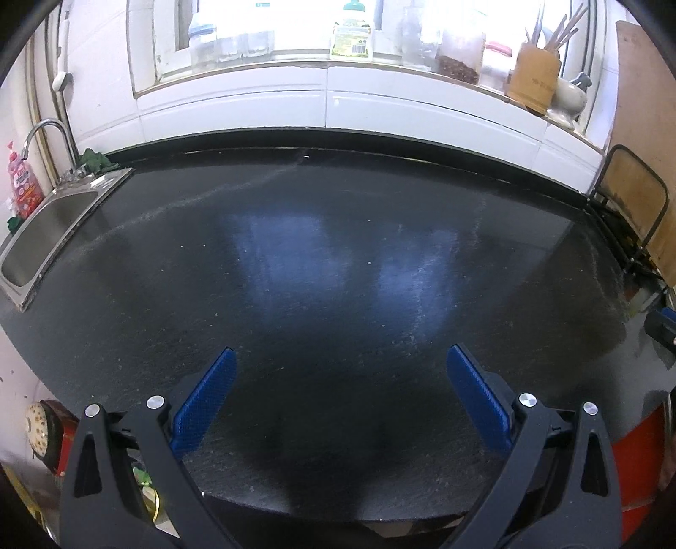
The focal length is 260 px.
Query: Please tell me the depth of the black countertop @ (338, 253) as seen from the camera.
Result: About 263 millimeters.
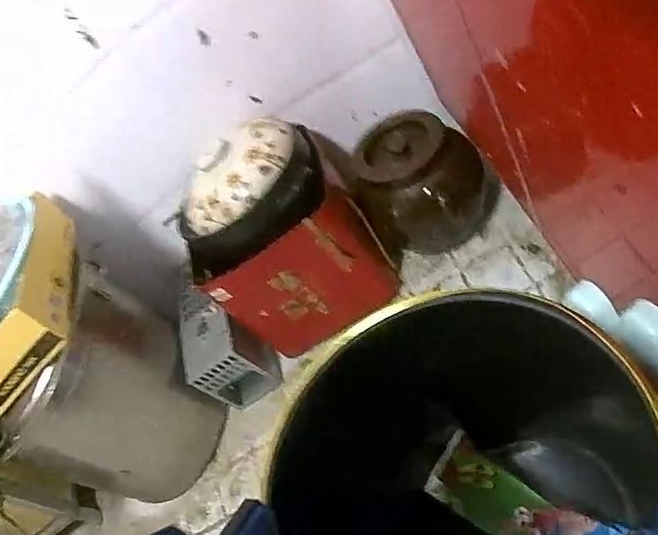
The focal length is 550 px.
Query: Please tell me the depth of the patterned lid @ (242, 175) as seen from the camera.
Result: About 800 millimeters.
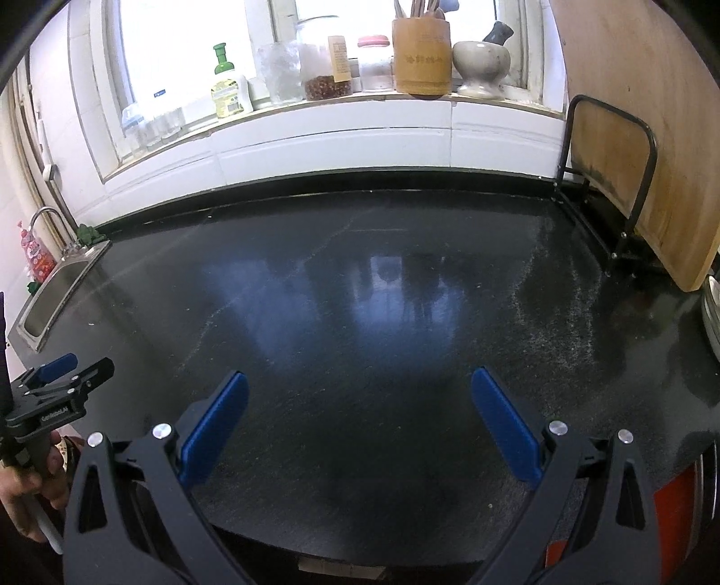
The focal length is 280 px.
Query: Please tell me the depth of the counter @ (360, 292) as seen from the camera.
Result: About 302 millimeters.
